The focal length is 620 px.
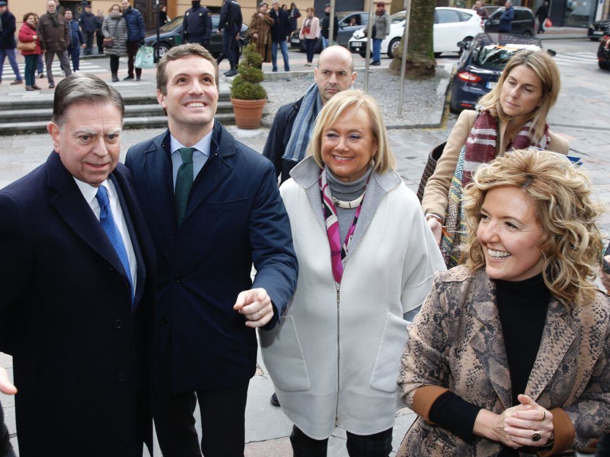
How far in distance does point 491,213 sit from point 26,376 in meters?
1.67

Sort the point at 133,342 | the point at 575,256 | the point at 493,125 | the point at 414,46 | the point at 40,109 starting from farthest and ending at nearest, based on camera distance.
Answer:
the point at 414,46 > the point at 40,109 > the point at 493,125 > the point at 133,342 > the point at 575,256

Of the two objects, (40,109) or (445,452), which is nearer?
(445,452)

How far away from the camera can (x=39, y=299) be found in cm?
206

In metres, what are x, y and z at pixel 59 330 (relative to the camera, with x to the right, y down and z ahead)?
(-0.83, 0.34, 2.10)

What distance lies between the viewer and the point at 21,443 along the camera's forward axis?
2226mm

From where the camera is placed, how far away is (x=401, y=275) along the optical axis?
2.57 meters

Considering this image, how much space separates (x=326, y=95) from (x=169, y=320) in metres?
2.10

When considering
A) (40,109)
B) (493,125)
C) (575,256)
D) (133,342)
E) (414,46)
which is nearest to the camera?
(575,256)

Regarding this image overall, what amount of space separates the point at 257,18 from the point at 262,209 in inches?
495

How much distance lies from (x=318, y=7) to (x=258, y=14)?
1721 centimetres

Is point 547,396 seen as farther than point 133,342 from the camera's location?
No

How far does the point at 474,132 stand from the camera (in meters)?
3.26

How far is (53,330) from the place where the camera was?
2.09 meters

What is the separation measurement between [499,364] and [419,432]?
411 millimetres

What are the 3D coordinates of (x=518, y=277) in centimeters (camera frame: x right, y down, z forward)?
(68, 16, 197)

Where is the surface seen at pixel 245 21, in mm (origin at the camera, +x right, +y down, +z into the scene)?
(-2575, -8956, 26840)

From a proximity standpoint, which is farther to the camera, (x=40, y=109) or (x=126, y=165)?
(x=40, y=109)

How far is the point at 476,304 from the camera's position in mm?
1977

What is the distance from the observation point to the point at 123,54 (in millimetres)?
13386

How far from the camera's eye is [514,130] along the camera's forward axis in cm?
328

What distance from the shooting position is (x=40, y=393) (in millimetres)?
2150

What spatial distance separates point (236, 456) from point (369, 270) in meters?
0.97
